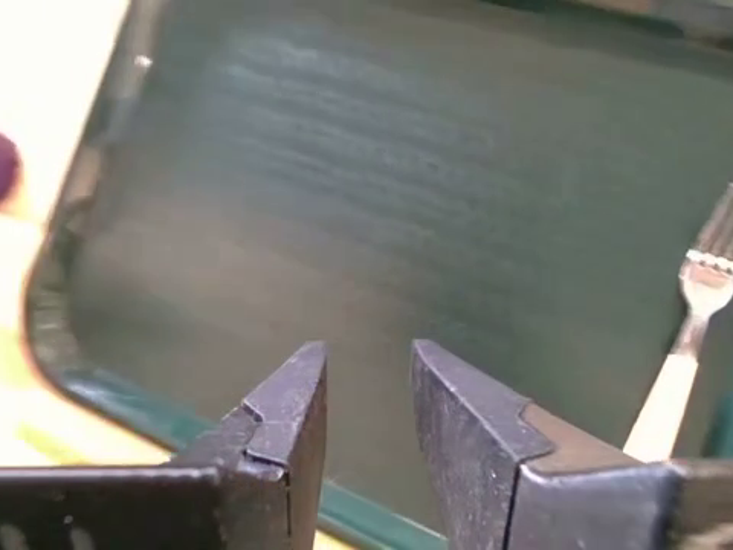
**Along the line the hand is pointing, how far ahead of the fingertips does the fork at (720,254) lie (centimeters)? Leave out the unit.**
15.8

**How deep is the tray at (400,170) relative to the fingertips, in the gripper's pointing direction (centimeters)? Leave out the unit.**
22.3

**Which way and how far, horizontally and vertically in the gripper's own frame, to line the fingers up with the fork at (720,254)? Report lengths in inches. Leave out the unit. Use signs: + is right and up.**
(8.0, -1.0)

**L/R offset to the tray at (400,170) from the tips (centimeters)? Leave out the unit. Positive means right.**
3.6

